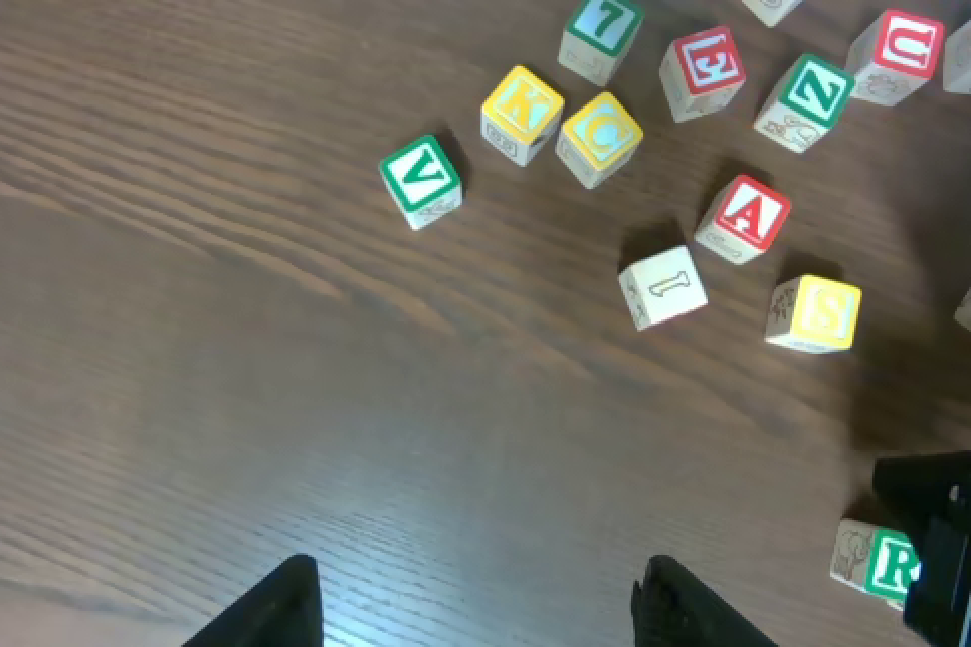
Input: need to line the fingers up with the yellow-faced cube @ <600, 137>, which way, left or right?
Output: Right
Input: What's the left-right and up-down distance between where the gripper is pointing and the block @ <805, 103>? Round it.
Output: 0.16 metres right / 0.05 metres up
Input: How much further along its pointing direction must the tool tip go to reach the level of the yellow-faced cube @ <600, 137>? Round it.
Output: 0.26 metres
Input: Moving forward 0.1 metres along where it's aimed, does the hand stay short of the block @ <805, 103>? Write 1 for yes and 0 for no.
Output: 1
